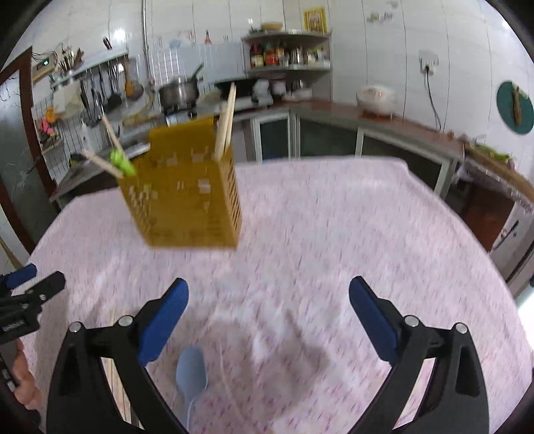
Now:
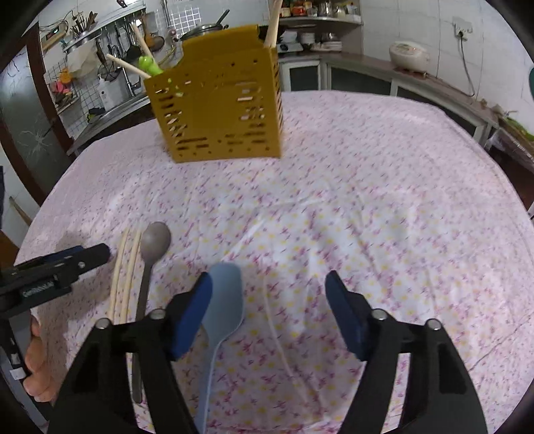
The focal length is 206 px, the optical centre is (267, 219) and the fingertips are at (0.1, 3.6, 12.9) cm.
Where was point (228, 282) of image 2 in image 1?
[195, 360]
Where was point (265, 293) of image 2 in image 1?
[222, 367]
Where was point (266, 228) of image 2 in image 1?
[222, 318]
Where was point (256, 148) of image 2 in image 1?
[215, 241]
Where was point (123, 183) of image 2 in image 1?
[106, 260]
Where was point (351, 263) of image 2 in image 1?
[285, 348]
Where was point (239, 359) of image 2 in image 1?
[206, 411]
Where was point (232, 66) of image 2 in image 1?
[189, 173]
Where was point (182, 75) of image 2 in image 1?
[148, 175]
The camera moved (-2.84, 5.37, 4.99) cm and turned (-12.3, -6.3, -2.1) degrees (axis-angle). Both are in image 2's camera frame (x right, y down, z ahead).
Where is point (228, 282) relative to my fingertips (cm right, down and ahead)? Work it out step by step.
Match in image 1: (195, 360)
Lens distortion: too large to triangulate
Estimated depth ≈ 14.1 cm
Right of the camera ≈ -2.8 cm
Down from the camera ≈ 4.5 cm
From the fingertips = (right, down, depth) - fingertips = (-2.8, 4.5, 14.1) - (0.1, 3.6, 12.9) = (-2.9, 0.9, 1.2) cm
Between the fingers? maybe
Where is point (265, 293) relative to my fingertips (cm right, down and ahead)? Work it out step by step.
Match in image 1: (222, 367)
Lens distortion: too large to triangulate
Estimated depth ≈ 14.0 cm
Right of the camera ≈ -0.2 cm
Down from the camera ≈ 5.3 cm
From the fingertips = (right, down, depth) - fingertips = (-0.2, 5.3, 14.0) - (0.1, 3.6, 12.9) = (-0.3, 1.7, 1.1) cm
Between the fingers? no
